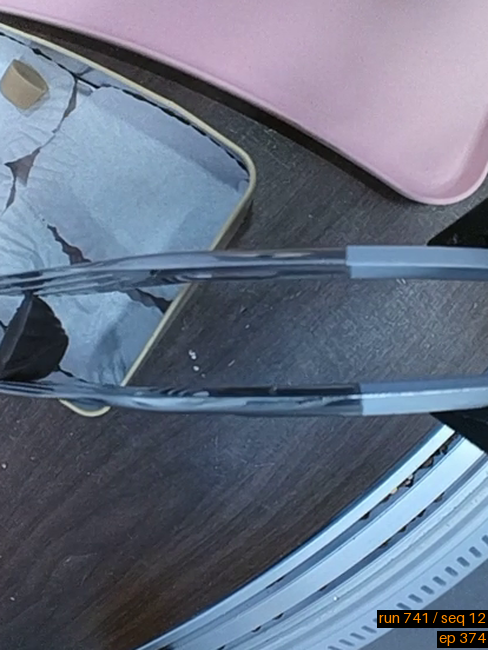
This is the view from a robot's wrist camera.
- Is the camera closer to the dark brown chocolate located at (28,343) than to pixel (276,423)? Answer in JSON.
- {"answer": true}
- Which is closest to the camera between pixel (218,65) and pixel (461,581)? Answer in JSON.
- {"answer": "pixel (218,65)"}
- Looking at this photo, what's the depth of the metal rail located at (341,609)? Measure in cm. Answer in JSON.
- {"answer_cm": 23}
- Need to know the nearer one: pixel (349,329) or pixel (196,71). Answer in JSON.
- {"answer": "pixel (196,71)"}
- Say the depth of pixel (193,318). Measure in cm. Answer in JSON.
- {"answer_cm": 19}
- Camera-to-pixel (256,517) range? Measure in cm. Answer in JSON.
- {"answer_cm": 21}
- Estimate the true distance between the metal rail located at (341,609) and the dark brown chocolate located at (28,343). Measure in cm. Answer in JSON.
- {"answer_cm": 26}
